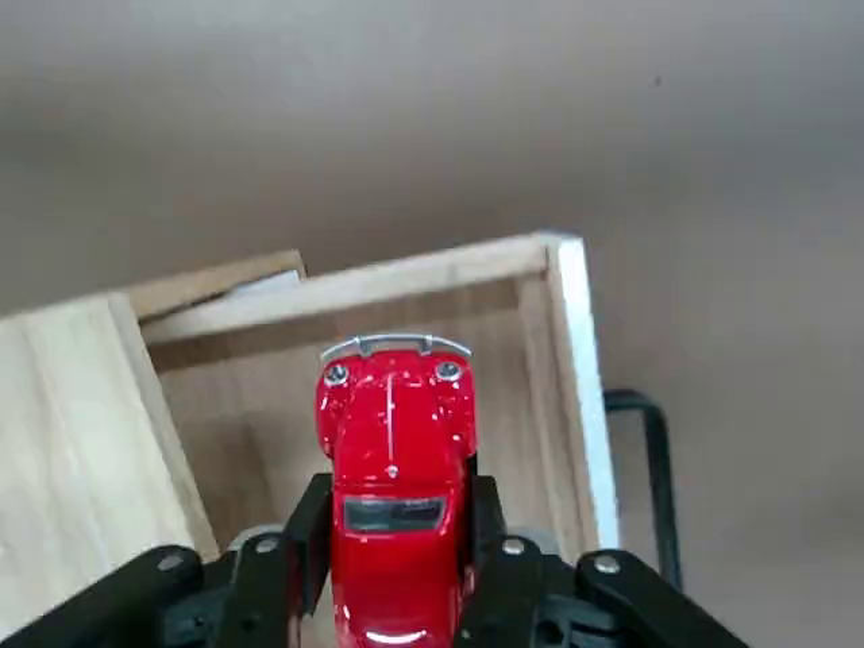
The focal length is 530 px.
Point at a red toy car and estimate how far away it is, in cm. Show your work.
Position in the image: (397, 435)
Edge pixels: (333, 491), (466, 489)
Apparent size = sqrt((466 - 333)^2 + (491 - 489)^2) = 133 px
Real size: about 3.3 cm
Depth = focal length * real size / apparent size = 530 * 3.3 / 133 = 13.2 cm
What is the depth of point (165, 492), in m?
0.183
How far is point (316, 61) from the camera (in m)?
0.347
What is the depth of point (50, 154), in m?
0.371
